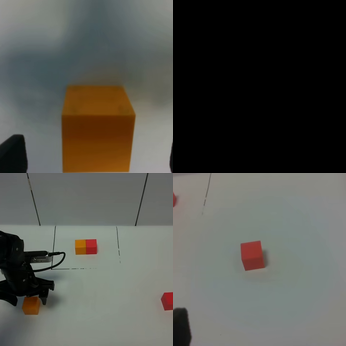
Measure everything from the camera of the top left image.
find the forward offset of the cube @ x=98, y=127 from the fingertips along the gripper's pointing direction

9mm

